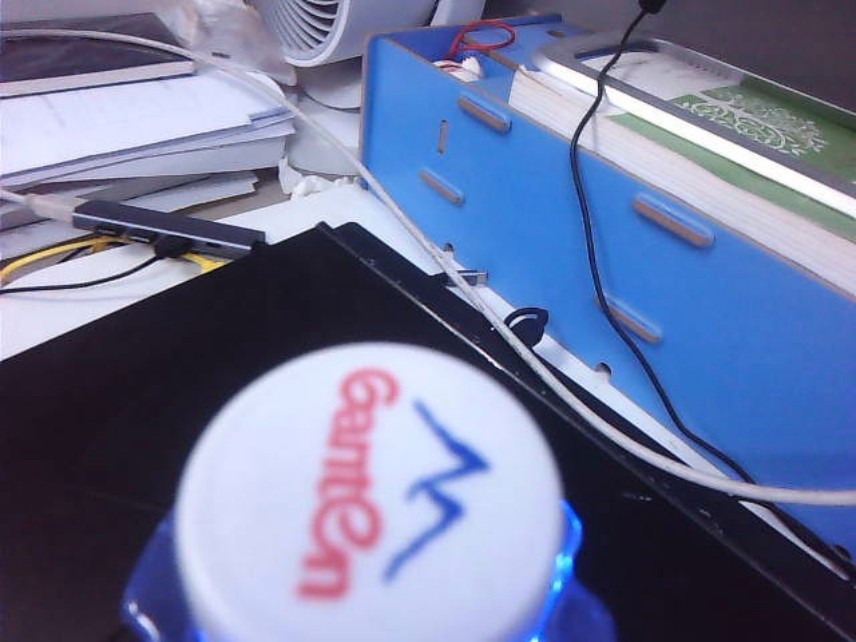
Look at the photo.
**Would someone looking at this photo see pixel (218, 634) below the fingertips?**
yes

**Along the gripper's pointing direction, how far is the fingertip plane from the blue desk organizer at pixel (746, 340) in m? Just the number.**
0.175

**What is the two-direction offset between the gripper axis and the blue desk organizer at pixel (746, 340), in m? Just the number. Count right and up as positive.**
0.148, -0.073

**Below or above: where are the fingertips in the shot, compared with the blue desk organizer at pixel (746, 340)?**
below

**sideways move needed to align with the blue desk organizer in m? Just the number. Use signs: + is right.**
0.148

